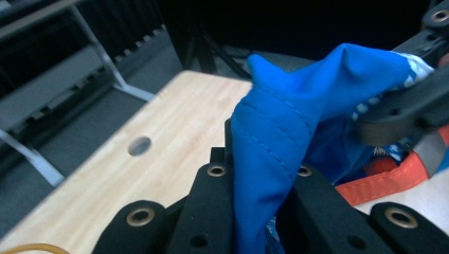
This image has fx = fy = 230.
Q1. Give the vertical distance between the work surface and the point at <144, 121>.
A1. 0 mm

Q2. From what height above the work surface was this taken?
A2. 312 mm

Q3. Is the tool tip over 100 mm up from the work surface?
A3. Yes

